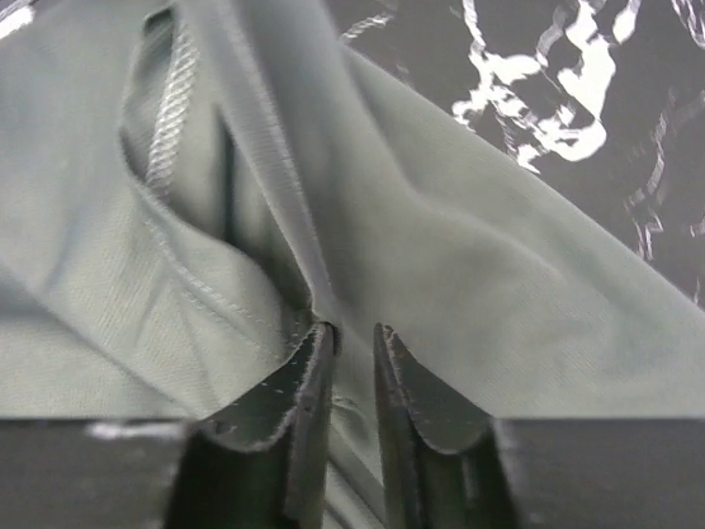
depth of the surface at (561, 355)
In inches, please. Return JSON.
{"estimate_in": 6.6}
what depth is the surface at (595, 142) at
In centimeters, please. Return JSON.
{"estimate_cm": 18.6}
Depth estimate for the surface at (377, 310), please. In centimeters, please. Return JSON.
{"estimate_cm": 17.6}
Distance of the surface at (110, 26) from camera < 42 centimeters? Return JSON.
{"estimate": true}
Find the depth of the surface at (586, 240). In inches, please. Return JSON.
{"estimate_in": 6.8}
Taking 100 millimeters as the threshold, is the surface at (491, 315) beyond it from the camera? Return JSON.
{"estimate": true}
